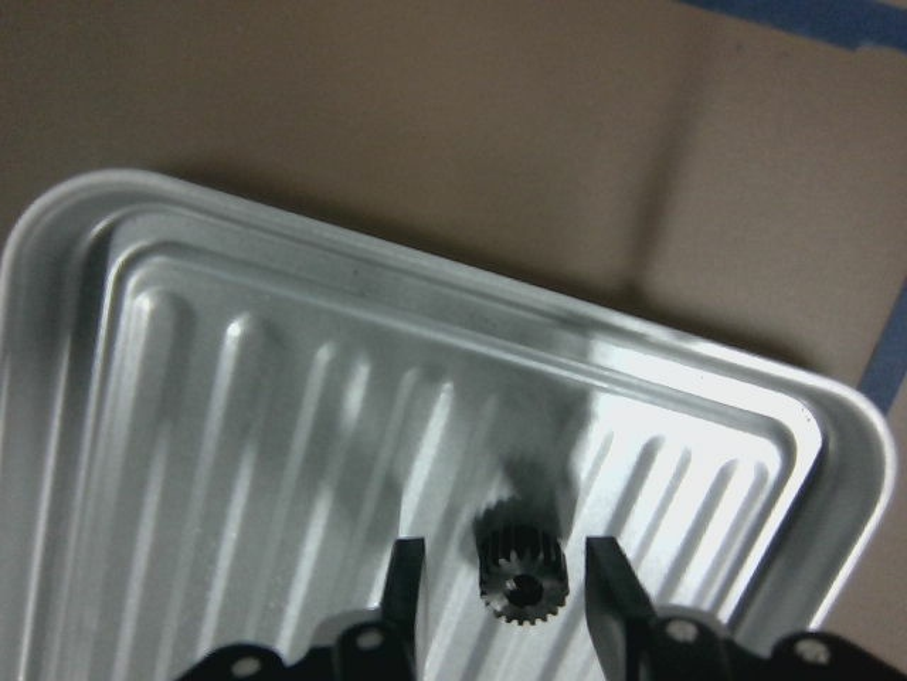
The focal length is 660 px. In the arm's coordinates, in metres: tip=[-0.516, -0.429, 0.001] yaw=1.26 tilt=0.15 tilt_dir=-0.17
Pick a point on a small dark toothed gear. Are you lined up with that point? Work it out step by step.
Small dark toothed gear: pixel (525, 588)
Spot straight below the gripper: (504, 578)
Error right in the picture ≈ 0.004 m
Error up in the picture ≈ 0.000 m
Picture right, in the arm's axes = (cos(yaw), sin(yaw)) = (cos(1.26), sin(1.26)) = (0.306, 0.952)
Picture up, in the arm's axes = (-sin(yaw), cos(yaw)) = (-0.952, 0.306)
Move = error right * picture right + error up * picture up = 0.004 * (0.306, 0.952) + 0.000 * (-0.952, 0.306) = (0.001, 0.004) m
Target = tip + move = (-0.516, -0.429) + (0.001, 0.004) = (-0.515, -0.425) m
Distance to move = sqrt(0.001^2 + 0.004^2) = 0.004 m
Lined up (within 0.02 m)? 0.004 < 0.02, so yes
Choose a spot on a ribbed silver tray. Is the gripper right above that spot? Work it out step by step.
Ribbed silver tray: pixel (252, 393)
Spot straight below the gripper: (504, 578)
Error right in the picture ≈ -0.056 m
Error up in the picture ≈ 0.048 m
Picture right, in the arm's axes = (cos(yaw), sin(yaw)) = (cos(1.26), sin(1.26)) = (0.306, 0.952)
Picture up, in the arm's axes = (-sin(yaw), cos(yaw)) = (-0.952, 0.306)
Move = error right * picture right + error up * picture up = -0.056 * (0.306, 0.952) + 0.048 * (-0.952, 0.306) = (-0.063, -0.039) m
Target = tip + move = (-0.516, -0.429) + (-0.063, -0.039) = (-0.579, -0.468) m
Distance to move = sqrt((-0.063)^2 + (-0.039)^2) = 0.074 m
Lined up (within 0.02 m)? 0.074 >= 0.02, so no
